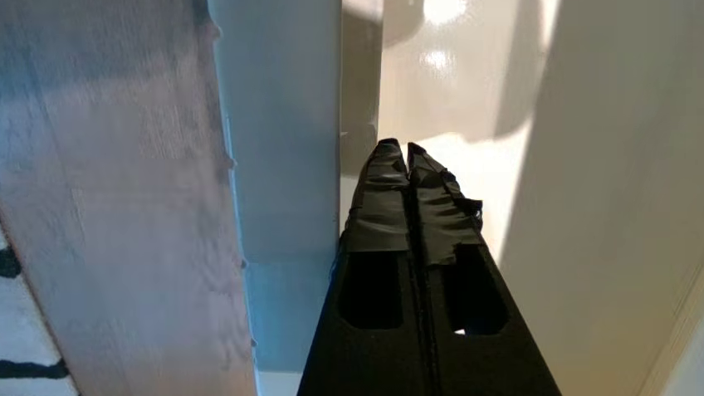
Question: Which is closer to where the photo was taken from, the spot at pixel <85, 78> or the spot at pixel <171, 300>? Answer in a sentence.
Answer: In this photo, of the spot at pixel <85, 78> and the spot at pixel <171, 300>, the one closer to the camera is the spot at pixel <85, 78>.

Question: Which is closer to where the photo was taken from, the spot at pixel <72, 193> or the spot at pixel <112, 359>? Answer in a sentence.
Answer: In this photo, of the spot at pixel <72, 193> and the spot at pixel <112, 359>, the one closer to the camera is the spot at pixel <72, 193>.

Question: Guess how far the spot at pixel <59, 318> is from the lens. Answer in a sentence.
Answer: The z-distance from the camera to the spot at pixel <59, 318> is 67.9 centimeters.

